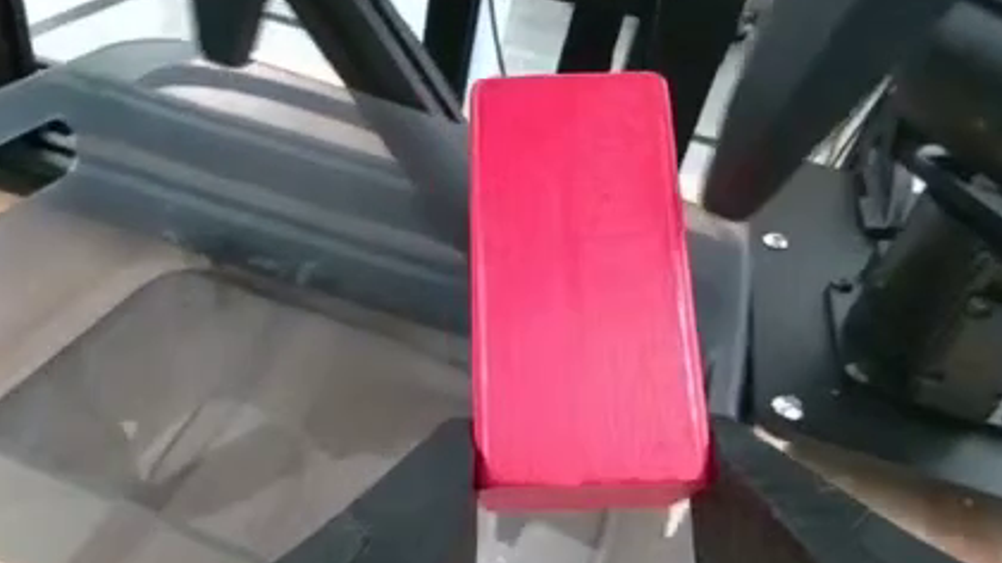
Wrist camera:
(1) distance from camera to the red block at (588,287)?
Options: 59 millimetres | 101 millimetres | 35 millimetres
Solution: 101 millimetres
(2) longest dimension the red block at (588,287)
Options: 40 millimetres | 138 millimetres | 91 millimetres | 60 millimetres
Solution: 60 millimetres
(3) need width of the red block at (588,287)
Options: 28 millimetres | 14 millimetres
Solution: 28 millimetres
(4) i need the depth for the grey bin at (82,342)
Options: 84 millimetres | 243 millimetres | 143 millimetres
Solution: 243 millimetres
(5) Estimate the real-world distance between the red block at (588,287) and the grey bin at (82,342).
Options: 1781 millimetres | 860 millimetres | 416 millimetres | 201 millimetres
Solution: 201 millimetres
